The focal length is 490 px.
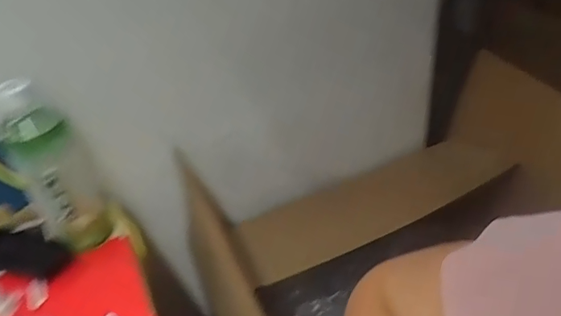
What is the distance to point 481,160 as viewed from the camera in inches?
31.93

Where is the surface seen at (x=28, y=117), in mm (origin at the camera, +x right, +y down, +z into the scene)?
(-249, -39, 524)

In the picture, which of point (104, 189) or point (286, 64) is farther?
point (286, 64)

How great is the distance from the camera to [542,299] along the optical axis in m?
0.209

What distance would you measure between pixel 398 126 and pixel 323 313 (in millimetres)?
423

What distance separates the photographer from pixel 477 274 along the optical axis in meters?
0.245

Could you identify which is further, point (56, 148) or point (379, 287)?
point (56, 148)

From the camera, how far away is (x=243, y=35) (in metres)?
0.863

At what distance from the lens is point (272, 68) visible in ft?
3.105

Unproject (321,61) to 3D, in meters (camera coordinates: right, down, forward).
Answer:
(0.076, -0.170, 0.878)

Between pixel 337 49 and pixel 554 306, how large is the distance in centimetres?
67.7

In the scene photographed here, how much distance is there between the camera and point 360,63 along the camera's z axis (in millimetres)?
834

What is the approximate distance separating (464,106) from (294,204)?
12.66 inches

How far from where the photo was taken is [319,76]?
91.3 centimetres

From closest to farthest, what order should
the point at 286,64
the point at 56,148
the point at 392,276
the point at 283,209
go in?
the point at 392,276
the point at 56,148
the point at 283,209
the point at 286,64

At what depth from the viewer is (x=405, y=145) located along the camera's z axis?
104.4 cm

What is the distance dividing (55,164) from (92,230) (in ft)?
0.293

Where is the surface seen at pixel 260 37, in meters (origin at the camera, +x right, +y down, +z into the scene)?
(-0.031, -0.207, 0.870)

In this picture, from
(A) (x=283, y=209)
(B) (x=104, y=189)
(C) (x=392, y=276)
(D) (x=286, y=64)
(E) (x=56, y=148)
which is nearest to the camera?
(C) (x=392, y=276)

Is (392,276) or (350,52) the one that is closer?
(392,276)

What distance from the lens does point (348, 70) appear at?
86.7 centimetres

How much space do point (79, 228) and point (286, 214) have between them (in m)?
0.323

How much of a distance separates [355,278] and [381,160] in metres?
0.383
